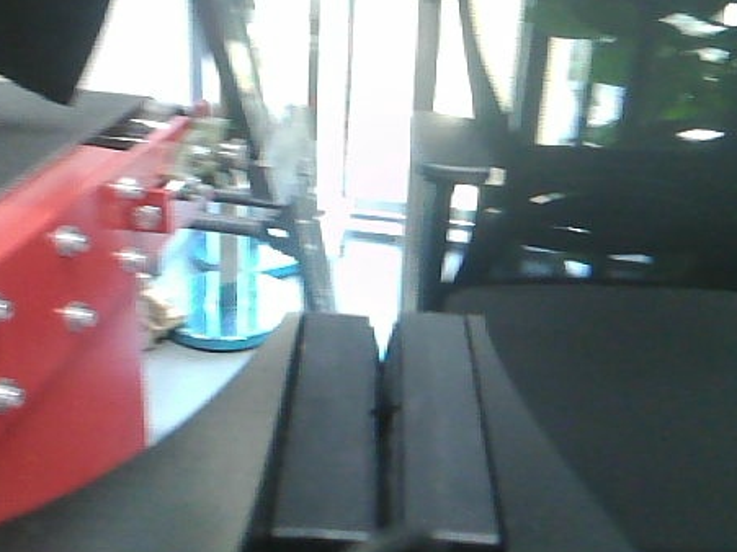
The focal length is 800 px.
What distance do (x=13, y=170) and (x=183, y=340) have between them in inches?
49.12

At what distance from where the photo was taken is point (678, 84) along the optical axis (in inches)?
42.68

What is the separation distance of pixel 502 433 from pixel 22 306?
0.437 meters

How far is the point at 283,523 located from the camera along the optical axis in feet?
0.250

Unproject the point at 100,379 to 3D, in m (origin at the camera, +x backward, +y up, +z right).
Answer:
(-0.635, -0.079, -0.207)

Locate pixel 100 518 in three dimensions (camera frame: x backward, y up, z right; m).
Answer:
(-0.069, -0.020, -0.022)

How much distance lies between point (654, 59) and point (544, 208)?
0.825ft

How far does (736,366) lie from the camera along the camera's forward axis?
0.945 metres

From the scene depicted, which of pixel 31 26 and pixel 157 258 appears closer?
pixel 31 26

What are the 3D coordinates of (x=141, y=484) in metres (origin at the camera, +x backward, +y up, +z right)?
(-0.076, -0.019, -0.021)

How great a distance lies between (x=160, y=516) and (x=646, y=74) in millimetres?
1123

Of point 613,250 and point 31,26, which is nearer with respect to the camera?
point 31,26

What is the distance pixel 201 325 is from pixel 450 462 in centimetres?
173.0

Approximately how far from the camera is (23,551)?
62mm

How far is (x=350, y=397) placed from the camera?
9.6 cm

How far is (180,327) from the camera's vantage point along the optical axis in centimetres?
176.5

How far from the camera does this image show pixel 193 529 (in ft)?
0.223

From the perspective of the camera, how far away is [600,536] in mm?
74

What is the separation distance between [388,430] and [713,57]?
1.120 metres

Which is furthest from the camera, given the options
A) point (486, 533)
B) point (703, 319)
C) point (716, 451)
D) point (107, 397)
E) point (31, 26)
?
point (703, 319)

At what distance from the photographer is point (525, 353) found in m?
0.954

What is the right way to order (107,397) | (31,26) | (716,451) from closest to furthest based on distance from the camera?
1. (31,26)
2. (107,397)
3. (716,451)

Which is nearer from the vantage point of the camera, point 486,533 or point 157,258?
point 486,533
